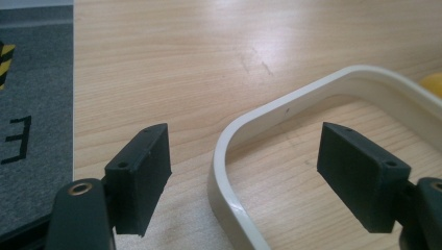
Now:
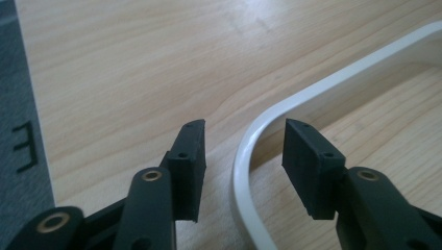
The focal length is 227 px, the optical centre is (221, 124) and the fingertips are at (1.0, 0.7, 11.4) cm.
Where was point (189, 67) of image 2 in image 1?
[202, 87]
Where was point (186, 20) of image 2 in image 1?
[206, 52]
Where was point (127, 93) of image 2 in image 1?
[149, 97]
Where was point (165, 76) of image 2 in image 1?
[181, 90]
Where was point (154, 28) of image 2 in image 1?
[180, 53]
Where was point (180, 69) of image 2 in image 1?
[195, 87]
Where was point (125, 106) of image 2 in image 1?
[145, 106]
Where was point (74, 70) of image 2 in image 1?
[109, 71]
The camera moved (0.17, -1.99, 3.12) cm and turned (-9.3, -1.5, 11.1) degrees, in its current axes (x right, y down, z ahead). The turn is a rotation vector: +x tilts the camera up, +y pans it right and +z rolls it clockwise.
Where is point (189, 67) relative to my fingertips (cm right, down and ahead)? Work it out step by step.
Match in image 1: (202, 87)
Lens distortion: small
Without the rotation = (202, 87) rotated by (9.3, 1.5, -11.1) degrees = (197, 52)
Parallax in y = 52 - 67 = -15 px
Pixels from centre = 52 - 124 = -72 px
Depth = (focal length · move down - pixels from centre · move ahead) / parallax = (227 · (-1.99) - (-72) · 3.12) / (-15) = (-451.73 - (-224.64)) / (-15) = -227.09 / (-15) = 15.1 cm
Right of the camera = (x - centre x) · depth / focal length = (189 - 221) · 15.1 / 227 = -2.1 cm
Down from the camera = (y - centre y) · depth / focal length = (67 - 124) · 15.1 / 227 = -3.8 cm
Offset = (right, down, depth) - fingertips = (-2.1, -3.8, 15.1) - (1.0, 0.7, 11.4) = (-3.1, -4.5, 3.7) cm
If I closed now, would that point be between the fingertips? no
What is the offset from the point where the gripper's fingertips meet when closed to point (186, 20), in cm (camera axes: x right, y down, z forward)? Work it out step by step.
Match in image 1: (206, 52)
Lens distortion: small
Without the rotation = (206, 52) rotated by (9.3, 1.5, -11.1) degrees = (193, 13)
Parallax in x = 193 - 186 = 7 px, too small to triangulate
Depth ≈ 18.1 cm
Right of the camera = (x - centre x) · depth / focal length = (186 - 221) · 18.1 / 227 = -2.8 cm
Down from the camera = (y - centre y) · depth / focal length = (20 - 124) · 18.1 / 227 = -8.3 cm
Offset = (right, down, depth) - fingertips = (-2.8, -8.3, 18.1) - (1.0, 0.7, 11.4) = (-3.8, -9.0, 6.7) cm
If I closed now, would that point be between the fingertips? no
